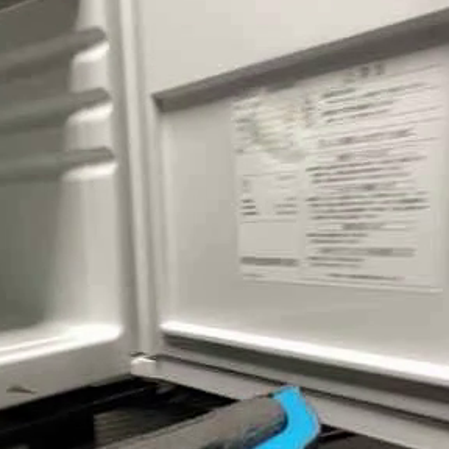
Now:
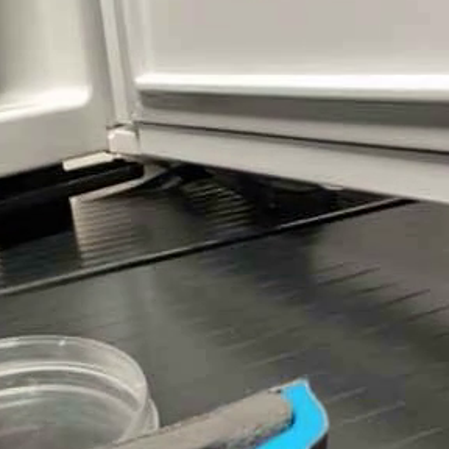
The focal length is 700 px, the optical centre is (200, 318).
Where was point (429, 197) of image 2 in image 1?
[392, 441]
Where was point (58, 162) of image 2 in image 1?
[93, 383]
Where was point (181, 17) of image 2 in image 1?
[202, 286]
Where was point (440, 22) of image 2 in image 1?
[394, 324]
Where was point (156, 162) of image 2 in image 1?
[170, 384]
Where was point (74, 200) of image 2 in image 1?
[98, 417]
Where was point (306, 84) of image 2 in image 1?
[299, 350]
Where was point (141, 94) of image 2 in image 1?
[164, 335]
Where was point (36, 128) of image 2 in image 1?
[78, 357]
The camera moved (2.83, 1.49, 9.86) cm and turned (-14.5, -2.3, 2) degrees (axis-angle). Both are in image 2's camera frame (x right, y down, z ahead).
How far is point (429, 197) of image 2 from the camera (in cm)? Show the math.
Same point in image 1: (392, 441)
Lens distortion: small
Corrected for the turn = (392, 441) rotated by (14.5, 2.3, -2) degrees = (422, 256)
Disparity in y = 256 − 197 = 59 px
Pixels from centre = 256 − 318 = -62 px
Depth = (focal length × move down − pixels from centre × move ahead) / disparity = (700 × 1.49 − (-62) × 9.86) / 59 = (1043 − (-611.32)) / 59 = 1654.32 / 59 = 28.0 cm
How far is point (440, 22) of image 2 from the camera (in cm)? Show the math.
Same point in image 1: (394, 324)
Lens distortion: small
Corrected for the turn = (394, 324) rotated by (14.5, 2.3, -2) degrees = (428, 135)
Disparity in y = 135 − 22 = 113 px
Pixels from centre = 135 − 318 = -183 px
Depth = (focal length × move down − pixels from centre × move ahead) / disparity = (700 × 1.49 − (-183) × 9.86) / 113 = (1043 − (-1804.38)) / 113 = 2847.38 / 113 = 25.2 cm
